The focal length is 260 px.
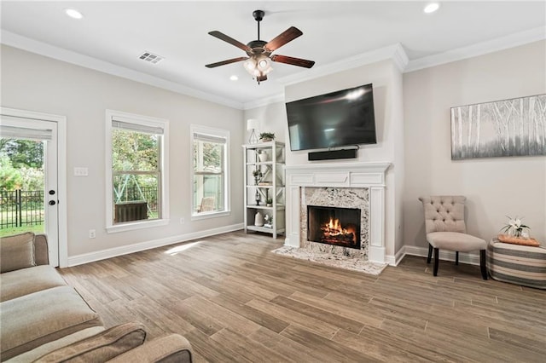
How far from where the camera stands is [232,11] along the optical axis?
276cm

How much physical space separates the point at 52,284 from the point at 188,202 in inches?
130

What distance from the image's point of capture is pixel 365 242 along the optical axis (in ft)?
12.3

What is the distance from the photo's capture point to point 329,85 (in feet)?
13.5

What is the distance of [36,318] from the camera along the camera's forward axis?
133 cm

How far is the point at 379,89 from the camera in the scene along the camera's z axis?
3662 millimetres

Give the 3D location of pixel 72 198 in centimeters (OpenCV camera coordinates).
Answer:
(-288, 24, 367)

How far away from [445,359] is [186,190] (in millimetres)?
4556

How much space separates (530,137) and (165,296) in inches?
186

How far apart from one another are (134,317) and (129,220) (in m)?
2.47

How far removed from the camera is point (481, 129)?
138 inches

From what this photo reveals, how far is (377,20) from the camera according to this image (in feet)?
9.61

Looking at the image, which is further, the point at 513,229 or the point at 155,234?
the point at 155,234

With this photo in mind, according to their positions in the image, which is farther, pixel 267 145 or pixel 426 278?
pixel 267 145

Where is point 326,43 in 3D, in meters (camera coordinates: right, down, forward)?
(0.71, -1.85, 3.42)

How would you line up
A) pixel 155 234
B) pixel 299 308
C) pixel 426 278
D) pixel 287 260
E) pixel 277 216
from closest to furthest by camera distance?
pixel 299 308, pixel 426 278, pixel 287 260, pixel 155 234, pixel 277 216

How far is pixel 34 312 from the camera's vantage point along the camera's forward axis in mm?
1392

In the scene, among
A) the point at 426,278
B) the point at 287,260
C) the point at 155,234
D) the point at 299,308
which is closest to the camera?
the point at 299,308

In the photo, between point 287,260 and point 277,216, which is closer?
point 287,260

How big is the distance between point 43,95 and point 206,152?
110 inches

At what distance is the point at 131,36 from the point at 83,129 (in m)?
1.58

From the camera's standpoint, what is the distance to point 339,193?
157 inches

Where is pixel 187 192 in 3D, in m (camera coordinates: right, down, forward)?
(-1.71, 0.21, 5.11)
